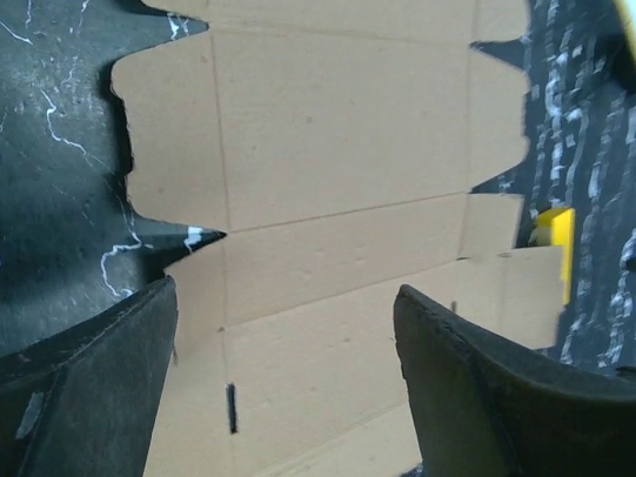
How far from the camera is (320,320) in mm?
264

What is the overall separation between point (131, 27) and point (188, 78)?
29 mm

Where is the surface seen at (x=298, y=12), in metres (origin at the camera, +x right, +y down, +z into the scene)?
(-0.009, -0.106, 0.214)

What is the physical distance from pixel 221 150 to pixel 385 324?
157 millimetres

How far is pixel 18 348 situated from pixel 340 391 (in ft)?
0.595

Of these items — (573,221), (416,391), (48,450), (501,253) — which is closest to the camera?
(48,450)

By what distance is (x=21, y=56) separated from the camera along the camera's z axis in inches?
6.04

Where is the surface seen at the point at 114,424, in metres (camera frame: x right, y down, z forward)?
(-0.044, 0.040, 0.096)

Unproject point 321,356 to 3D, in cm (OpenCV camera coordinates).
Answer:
(0.2, 6.9, 27.1)

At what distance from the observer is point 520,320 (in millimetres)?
399

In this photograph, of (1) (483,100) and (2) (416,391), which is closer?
(2) (416,391)

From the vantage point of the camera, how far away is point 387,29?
9.77 inches

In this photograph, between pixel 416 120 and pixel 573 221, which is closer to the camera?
pixel 416 120

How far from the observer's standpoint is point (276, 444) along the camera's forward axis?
0.265 m

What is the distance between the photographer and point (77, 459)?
79 mm

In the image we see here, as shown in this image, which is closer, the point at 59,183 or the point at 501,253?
the point at 59,183

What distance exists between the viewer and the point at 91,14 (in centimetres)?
16.4

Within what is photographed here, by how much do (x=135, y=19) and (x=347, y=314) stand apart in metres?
0.188

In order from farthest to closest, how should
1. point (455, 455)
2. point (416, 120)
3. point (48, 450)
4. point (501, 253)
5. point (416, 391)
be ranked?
point (501, 253) > point (416, 120) > point (416, 391) > point (455, 455) > point (48, 450)

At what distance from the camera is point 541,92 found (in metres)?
0.346

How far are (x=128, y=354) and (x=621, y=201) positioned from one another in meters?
0.501

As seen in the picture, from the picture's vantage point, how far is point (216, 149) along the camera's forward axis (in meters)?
0.205

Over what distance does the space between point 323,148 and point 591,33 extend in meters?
0.272
